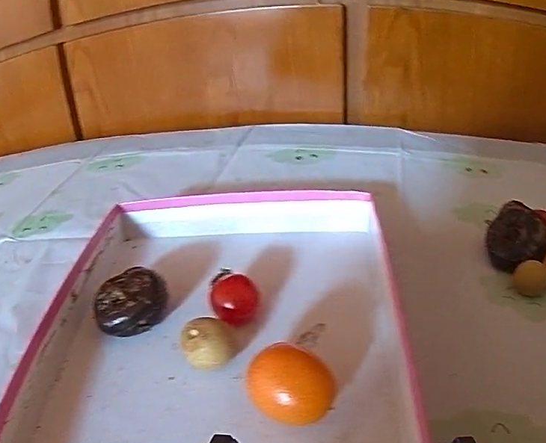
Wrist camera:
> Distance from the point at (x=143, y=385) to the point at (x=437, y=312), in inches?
6.8
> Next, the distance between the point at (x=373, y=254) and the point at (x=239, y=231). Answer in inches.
4.0
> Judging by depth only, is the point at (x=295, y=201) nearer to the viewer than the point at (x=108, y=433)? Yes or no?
No.
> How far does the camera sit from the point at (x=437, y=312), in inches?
10.1
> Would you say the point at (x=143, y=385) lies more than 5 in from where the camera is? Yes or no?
Yes.
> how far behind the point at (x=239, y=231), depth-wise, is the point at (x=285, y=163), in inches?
4.3
